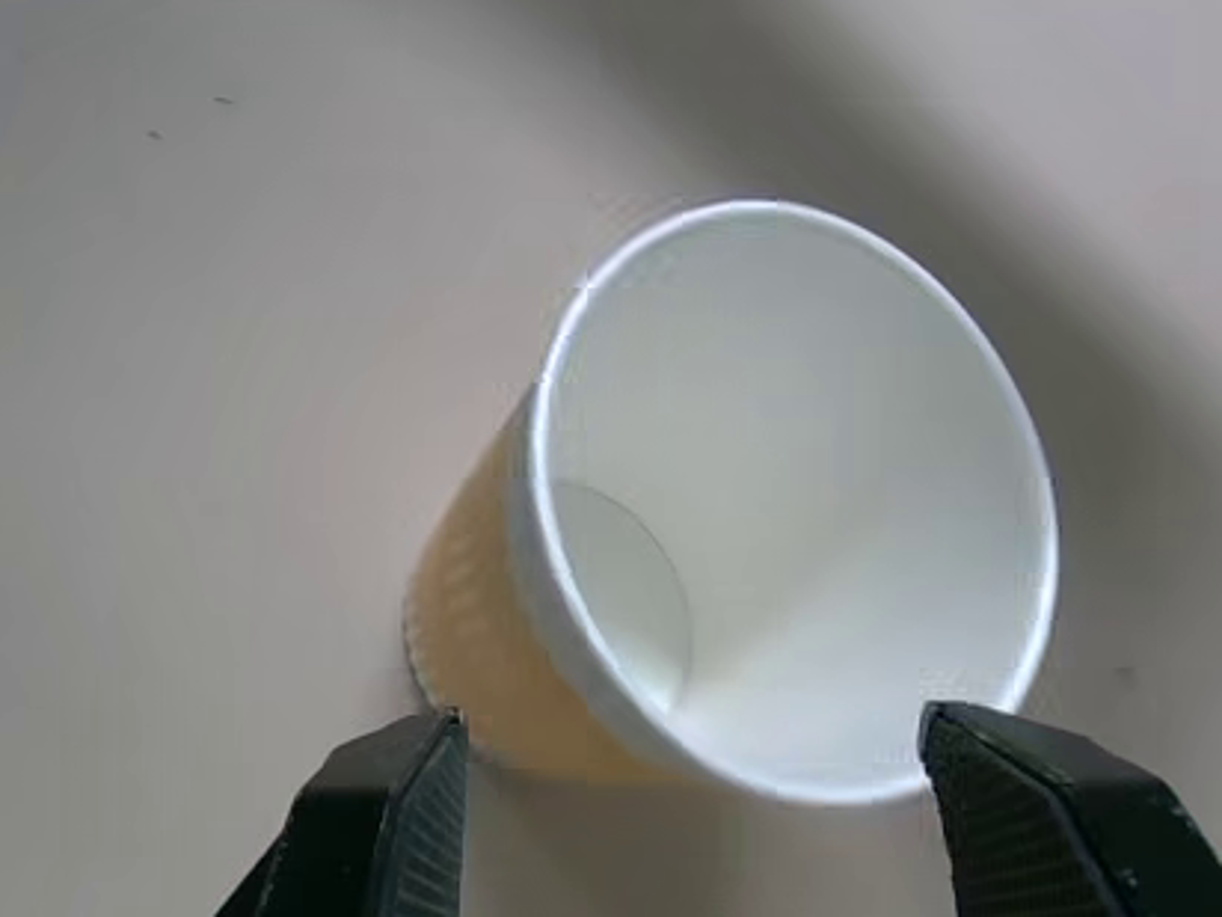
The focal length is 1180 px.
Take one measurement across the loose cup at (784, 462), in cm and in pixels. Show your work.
True span ~ 7.1 cm
Edges: (784, 203), (784, 799)
Span in pixels = 799 - 203 = 596 px
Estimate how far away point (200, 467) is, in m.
0.191
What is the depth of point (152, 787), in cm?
18.0
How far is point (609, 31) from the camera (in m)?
0.241
